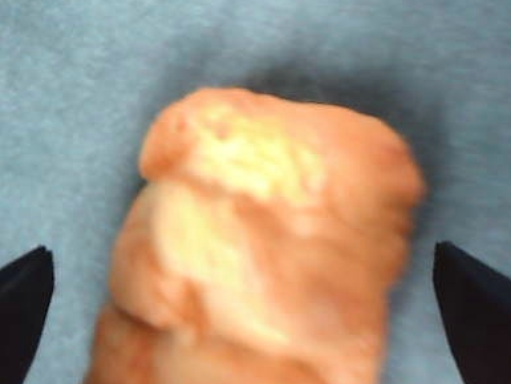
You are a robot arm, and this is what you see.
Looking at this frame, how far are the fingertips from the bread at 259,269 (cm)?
2.0 centimetres
